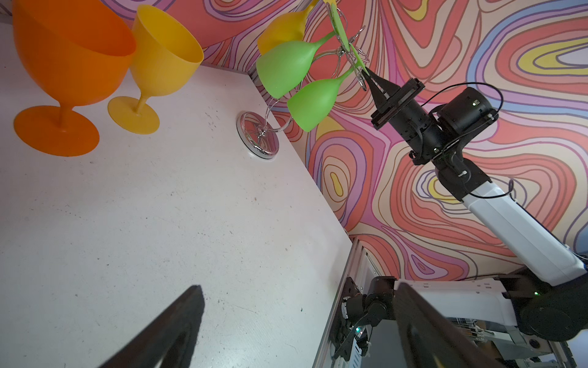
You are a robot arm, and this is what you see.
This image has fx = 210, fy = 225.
Which vertical adjustment, up or down in the camera picture, aims the jaws straight at the yellow goblet seen at <168, 58>? Reply in plain English.
Answer:
In this camera frame, the fingers aim at the yellow goblet seen at <168, 58> once they move up.
Which vertical adjustment, up or down in the camera picture, aims the jaws straight at the orange goblet seen at <88, 64>? Reply in plain English.
Answer:
In this camera frame, the fingers aim at the orange goblet seen at <88, 64> once they move up.
Please report the left/right offset of the yellow goblet seen at <168, 58> from the gripper. Measure in cm. Reply in plain English.
Answer:
The lateral shift required before the jaws line up with the yellow goblet seen at <168, 58> is 16.2 cm left.
Tell me the sideways offset of the orange goblet seen at <88, 64> relative to the end effector. Measure in cm. Reply in plain English.
Answer:
The lateral offset of the orange goblet seen at <88, 64> from the gripper fingertips is 19.3 cm left.
The yellow goblet seen at <168, 58> — how far ahead of the fingertips along the approach axis (cm)? Reply in plain English.
Answer:
Measured along the approach axis, the fingertips are short of the yellow goblet seen at <168, 58> by 24.7 cm.
In gripper-forward terms, how far away is the orange goblet seen at <88, 64> from the tips (cm)? Reply in plain English.
Answer:
The approach depth from the fingertips to the orange goblet seen at <88, 64> is about 16.0 cm.
